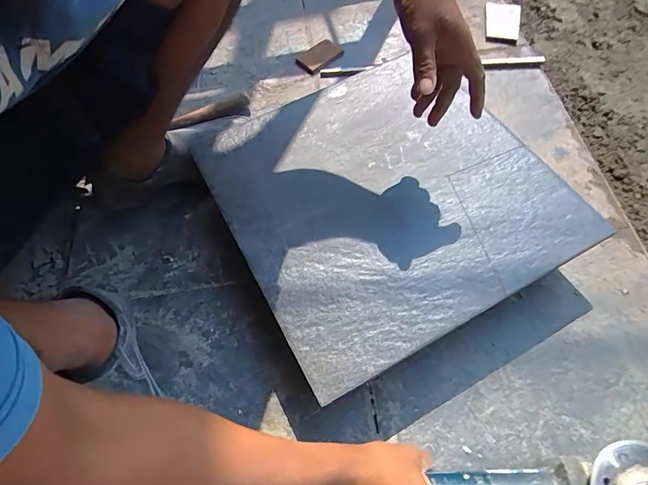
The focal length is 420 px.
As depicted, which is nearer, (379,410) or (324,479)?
(324,479)

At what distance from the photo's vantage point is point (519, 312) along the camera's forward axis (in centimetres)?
53.6

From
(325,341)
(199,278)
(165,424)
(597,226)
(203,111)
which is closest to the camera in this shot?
(165,424)

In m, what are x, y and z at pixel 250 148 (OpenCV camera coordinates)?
(-0.104, -0.133, 0.595)

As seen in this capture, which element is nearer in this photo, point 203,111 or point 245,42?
point 203,111

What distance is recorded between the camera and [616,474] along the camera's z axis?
1.234 feet

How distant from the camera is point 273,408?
0.499 meters

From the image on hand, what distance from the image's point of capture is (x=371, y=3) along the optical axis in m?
0.891

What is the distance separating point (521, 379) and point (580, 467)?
11.5cm

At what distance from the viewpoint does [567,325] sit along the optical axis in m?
0.534

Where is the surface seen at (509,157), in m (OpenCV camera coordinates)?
(0.247, -0.113, 0.562)

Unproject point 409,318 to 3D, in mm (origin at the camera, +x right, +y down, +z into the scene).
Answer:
(93, 83, 461)

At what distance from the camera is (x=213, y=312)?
1.848ft

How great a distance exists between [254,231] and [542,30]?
2.706 feet

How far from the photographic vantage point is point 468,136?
588 millimetres

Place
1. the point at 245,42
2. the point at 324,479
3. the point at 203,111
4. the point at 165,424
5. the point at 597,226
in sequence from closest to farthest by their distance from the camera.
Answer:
1. the point at 165,424
2. the point at 324,479
3. the point at 597,226
4. the point at 203,111
5. the point at 245,42

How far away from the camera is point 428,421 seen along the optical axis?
0.483m

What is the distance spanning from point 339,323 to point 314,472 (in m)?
0.160

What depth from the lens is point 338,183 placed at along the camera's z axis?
0.556 m

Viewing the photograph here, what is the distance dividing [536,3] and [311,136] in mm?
756

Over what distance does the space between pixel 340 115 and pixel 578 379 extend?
1.511 ft

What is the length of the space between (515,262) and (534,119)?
37.2cm

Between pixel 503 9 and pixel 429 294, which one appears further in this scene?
pixel 503 9
